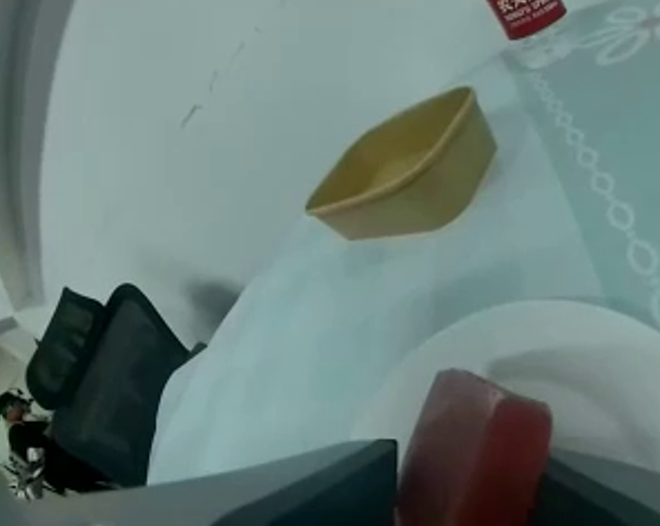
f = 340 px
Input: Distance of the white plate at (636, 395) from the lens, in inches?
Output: about 2.6 in
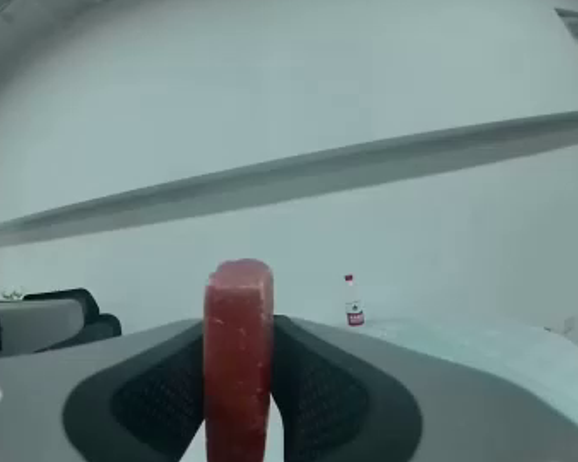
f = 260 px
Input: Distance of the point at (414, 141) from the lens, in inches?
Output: about 44.8 in
